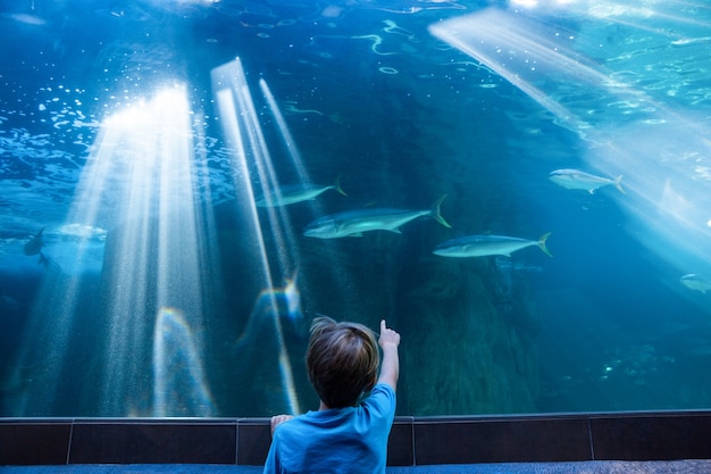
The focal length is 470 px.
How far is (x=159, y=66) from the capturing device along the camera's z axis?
10.3 meters

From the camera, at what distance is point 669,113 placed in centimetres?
1301

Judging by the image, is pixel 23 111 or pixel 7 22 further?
pixel 23 111

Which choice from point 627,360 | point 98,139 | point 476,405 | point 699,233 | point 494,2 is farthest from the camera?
point 699,233

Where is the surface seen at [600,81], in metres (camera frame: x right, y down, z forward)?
(5.99, -3.81, 11.45)

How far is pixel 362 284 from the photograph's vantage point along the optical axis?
10.8 m

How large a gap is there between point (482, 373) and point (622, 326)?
16.8 m

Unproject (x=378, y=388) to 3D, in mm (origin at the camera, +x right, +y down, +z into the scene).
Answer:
(85, 553, 1714)

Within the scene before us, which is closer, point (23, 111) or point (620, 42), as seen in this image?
point (620, 42)

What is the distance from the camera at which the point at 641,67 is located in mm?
10883

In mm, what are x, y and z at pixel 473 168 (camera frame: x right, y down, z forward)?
(3625, -2102, 14430)

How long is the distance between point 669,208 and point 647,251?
716cm

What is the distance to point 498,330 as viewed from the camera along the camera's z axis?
11.9 metres

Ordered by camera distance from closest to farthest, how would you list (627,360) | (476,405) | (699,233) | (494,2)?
(494,2) → (476,405) → (627,360) → (699,233)

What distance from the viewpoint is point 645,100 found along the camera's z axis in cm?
1231

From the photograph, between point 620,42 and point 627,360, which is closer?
point 620,42

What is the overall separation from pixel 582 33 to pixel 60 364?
1650cm

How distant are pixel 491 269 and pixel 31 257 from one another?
88.4 ft

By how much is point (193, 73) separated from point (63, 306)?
2223 centimetres

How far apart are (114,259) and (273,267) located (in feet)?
17.9

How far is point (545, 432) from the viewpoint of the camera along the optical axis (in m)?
3.51

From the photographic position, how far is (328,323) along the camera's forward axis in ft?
5.54

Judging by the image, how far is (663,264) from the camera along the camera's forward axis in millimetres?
30375
